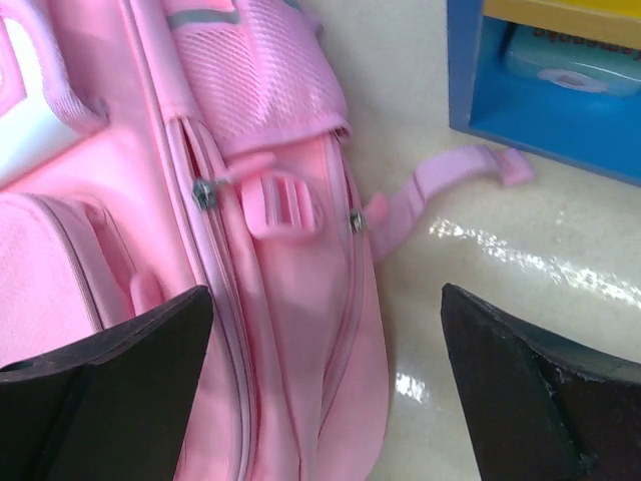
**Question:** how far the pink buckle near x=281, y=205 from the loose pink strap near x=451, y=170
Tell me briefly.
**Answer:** Somewhere around 4.8 inches.

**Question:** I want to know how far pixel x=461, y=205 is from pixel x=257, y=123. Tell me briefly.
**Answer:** Close to 5.5 inches.

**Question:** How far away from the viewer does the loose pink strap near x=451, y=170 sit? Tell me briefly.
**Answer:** About 9.2 inches.

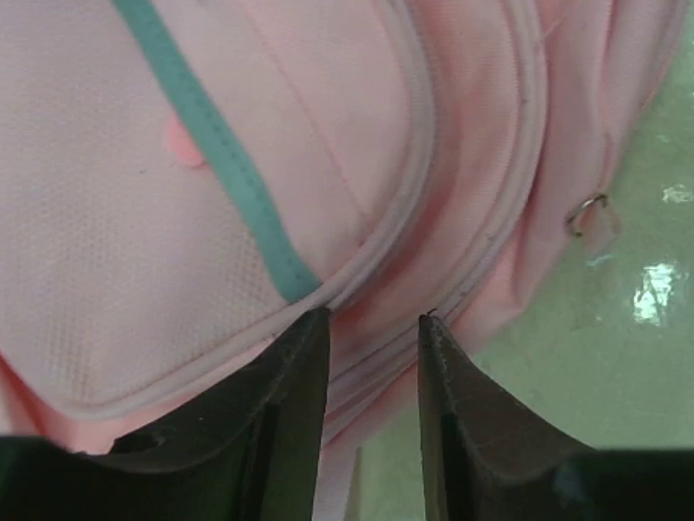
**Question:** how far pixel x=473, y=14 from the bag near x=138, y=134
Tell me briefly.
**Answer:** Somewhere around 3.7 inches.

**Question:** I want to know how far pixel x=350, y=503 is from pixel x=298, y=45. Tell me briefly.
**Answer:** Close to 6.5 inches.

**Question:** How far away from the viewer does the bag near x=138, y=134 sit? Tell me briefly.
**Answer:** About 6.5 inches.

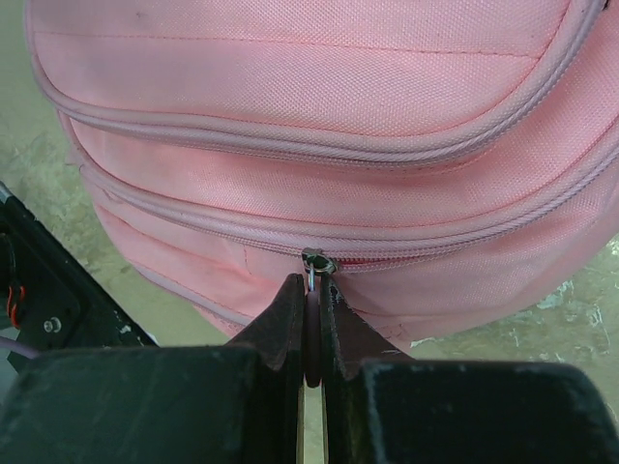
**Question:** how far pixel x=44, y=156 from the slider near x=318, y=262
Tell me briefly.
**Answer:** Somewhere around 12.2 inches.

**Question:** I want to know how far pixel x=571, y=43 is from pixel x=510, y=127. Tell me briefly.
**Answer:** Close to 1.0 inches.

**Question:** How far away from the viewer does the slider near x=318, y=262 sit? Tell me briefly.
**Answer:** About 5.3 inches.

